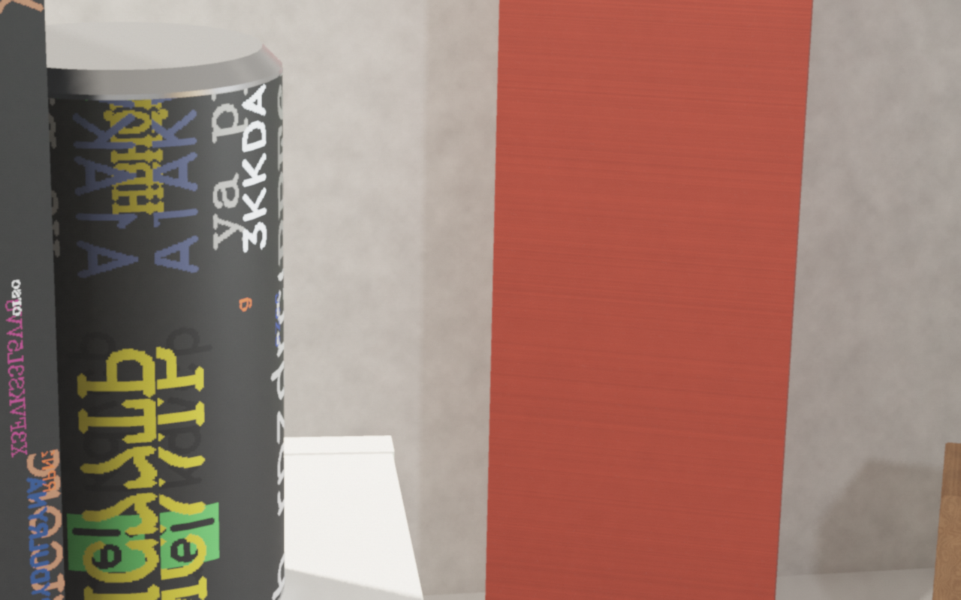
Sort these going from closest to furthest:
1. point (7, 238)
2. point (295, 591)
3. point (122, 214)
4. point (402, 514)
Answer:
point (7, 238) → point (122, 214) → point (295, 591) → point (402, 514)

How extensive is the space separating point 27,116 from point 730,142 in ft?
8.82

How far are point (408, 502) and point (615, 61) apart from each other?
94.7 centimetres

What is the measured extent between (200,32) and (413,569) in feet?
0.43

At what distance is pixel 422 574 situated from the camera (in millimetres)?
3668

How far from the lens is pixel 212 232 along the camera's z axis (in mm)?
425

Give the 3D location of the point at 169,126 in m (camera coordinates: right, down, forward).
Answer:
(-0.059, -0.033, 0.414)

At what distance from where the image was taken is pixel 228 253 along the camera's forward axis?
0.43 m

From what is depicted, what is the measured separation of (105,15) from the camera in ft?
10.88

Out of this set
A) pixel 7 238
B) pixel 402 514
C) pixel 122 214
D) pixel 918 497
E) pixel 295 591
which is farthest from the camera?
pixel 918 497

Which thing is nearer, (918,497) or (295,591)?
(295,591)

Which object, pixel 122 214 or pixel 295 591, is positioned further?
pixel 295 591

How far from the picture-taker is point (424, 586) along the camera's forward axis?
3.67 metres

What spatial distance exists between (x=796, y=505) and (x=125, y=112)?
3423 mm

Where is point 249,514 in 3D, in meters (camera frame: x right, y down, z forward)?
(-0.047, 0.044, 0.448)

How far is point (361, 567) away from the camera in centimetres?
49.6

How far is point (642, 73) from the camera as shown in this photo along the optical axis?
3023 mm

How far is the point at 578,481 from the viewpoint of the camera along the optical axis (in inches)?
126.24

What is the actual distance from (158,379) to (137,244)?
0.091ft

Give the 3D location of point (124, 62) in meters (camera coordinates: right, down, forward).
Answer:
(-0.068, -0.046, 0.420)

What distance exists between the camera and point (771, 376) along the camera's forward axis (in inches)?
121.99

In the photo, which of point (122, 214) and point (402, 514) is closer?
point (122, 214)

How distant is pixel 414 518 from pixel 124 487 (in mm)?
3223
